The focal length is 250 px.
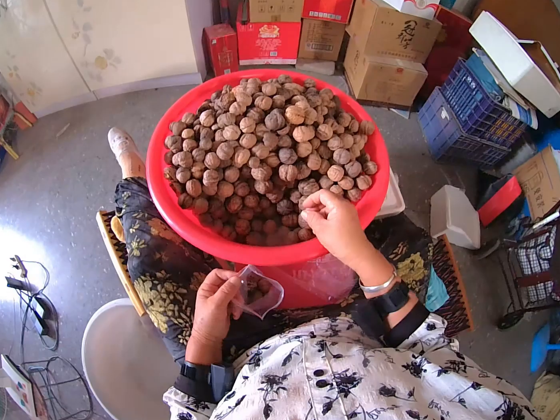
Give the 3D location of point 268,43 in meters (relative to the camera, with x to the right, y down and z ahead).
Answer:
(-0.063, -0.899, 1.102)

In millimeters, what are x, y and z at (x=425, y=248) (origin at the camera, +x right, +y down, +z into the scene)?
(365, 94, 535)

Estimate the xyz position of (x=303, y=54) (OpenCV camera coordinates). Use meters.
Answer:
(0.135, -0.913, 1.233)

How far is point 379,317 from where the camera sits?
33.3cm

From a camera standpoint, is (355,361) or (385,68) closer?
(355,361)

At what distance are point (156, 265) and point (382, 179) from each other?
48.1 centimetres

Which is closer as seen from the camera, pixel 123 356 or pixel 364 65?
pixel 123 356

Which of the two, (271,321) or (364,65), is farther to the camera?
(364,65)

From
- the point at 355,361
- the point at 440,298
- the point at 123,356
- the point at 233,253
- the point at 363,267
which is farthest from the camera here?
the point at 123,356

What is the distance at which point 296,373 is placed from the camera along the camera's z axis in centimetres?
25.4

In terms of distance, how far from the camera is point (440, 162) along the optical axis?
1.08 meters

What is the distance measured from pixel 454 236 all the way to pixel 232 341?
3.220 ft

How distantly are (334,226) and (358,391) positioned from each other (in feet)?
0.76

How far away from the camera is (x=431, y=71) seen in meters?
0.98

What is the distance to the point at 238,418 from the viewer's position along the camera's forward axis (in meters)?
0.19

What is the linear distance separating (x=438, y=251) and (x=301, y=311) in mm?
457

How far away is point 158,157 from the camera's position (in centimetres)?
47.1

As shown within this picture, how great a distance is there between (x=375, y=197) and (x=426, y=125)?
1.05m

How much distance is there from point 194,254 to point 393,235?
0.49m

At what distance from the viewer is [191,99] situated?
1.777ft

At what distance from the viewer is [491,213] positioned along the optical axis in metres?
0.91

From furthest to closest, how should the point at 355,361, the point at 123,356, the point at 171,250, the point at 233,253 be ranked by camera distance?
the point at 123,356 > the point at 171,250 > the point at 233,253 > the point at 355,361

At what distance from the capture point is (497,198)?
2.924ft
